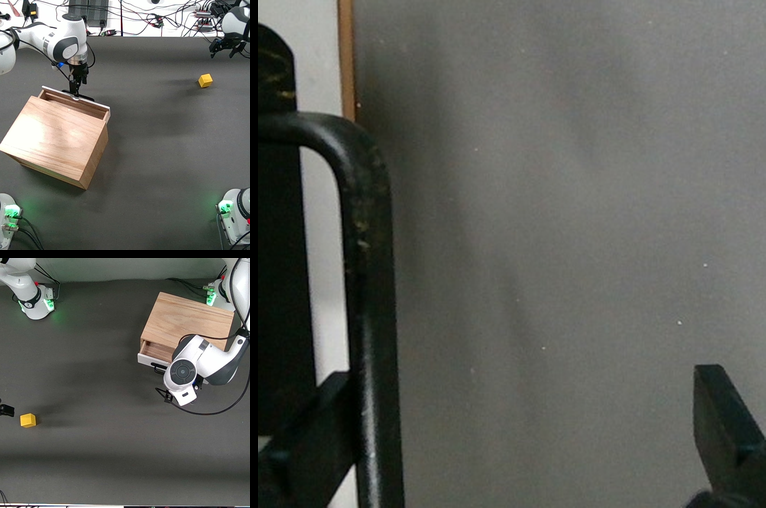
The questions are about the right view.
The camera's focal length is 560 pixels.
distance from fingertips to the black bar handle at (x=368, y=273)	0.066 m
